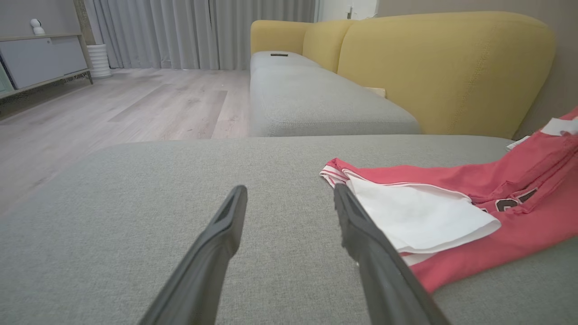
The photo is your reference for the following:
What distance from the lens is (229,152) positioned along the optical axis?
0.39 metres

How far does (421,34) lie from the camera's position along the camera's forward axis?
2.632ft

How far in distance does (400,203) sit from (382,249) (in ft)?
0.70

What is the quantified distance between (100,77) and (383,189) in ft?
11.62

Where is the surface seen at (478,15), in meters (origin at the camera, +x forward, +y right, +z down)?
(0.627, 0.575, -0.474)

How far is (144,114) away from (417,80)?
5.699 feet

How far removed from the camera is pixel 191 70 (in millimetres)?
3285

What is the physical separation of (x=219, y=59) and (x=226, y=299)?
12.766 feet

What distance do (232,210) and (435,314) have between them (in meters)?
0.07

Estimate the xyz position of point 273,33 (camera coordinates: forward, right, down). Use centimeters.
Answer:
(254.9, -17.5, -162.1)

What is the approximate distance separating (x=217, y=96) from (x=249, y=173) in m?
2.01

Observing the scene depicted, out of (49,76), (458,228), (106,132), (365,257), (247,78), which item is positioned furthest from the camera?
(247,78)

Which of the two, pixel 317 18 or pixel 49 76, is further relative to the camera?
pixel 317 18

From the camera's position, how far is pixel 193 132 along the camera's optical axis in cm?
137.5

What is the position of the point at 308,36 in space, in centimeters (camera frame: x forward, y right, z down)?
(237.7, 22.1, -147.6)

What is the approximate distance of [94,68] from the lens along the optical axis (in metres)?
2.50

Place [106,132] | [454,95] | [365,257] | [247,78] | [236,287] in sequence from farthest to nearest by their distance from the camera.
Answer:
[247,78] → [106,132] → [454,95] → [236,287] → [365,257]

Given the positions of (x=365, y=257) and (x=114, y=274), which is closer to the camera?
(x=365, y=257)

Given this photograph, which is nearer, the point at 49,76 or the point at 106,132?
the point at 106,132

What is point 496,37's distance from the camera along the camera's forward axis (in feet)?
1.87

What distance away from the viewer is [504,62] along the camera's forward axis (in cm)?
58.6

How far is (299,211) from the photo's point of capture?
10.30 inches

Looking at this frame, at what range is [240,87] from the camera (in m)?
2.48
